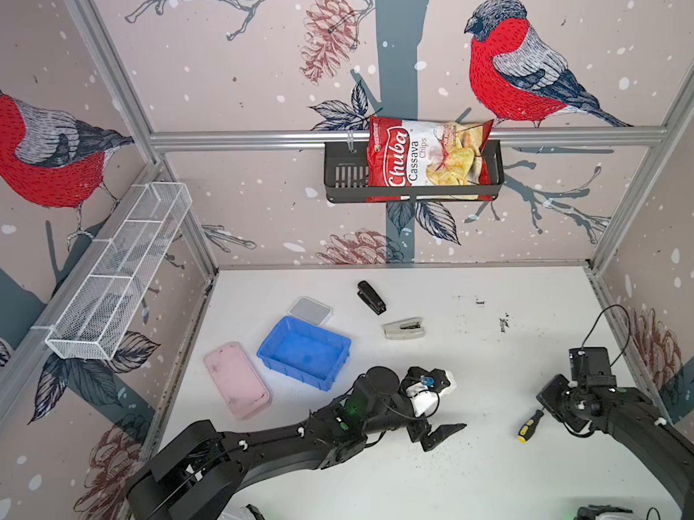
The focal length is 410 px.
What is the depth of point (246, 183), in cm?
105.9
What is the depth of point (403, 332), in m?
1.054
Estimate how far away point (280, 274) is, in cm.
122.4
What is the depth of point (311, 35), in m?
0.816
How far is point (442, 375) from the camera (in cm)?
67.2
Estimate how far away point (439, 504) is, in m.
0.818
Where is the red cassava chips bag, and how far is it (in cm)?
(403, 152), 89.0 cm
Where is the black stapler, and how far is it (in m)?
(365, 291), 1.125 m
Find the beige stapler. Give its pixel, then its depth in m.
(406, 328), 1.057 m
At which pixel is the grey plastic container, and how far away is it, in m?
(309, 309), 1.112 m
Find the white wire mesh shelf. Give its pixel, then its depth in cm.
(86, 330), 69.9 cm
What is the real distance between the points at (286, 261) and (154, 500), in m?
0.882
